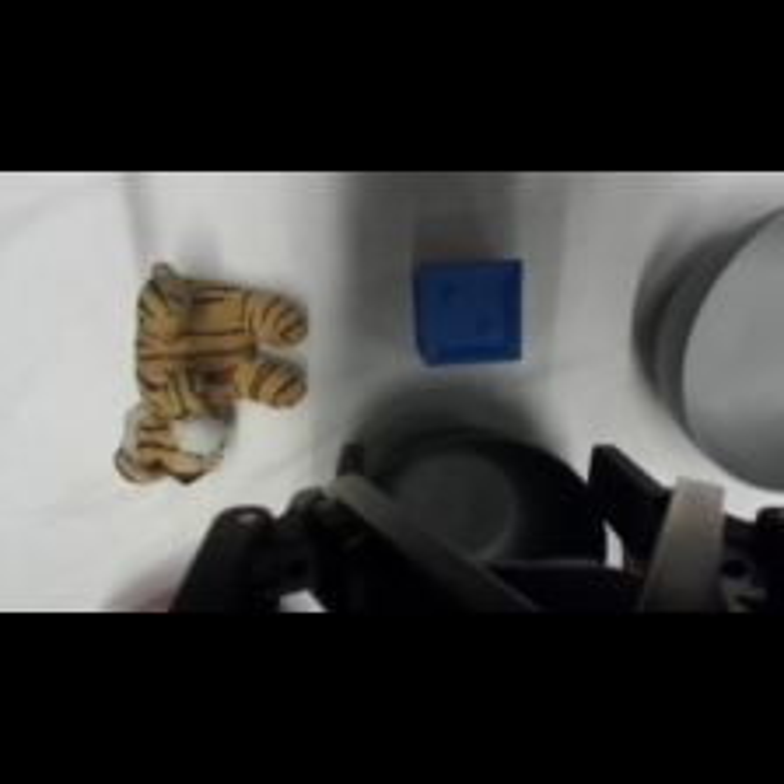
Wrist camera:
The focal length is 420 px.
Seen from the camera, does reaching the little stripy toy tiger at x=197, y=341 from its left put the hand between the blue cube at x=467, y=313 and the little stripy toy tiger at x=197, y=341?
No.
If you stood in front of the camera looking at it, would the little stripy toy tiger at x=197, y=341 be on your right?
Yes.
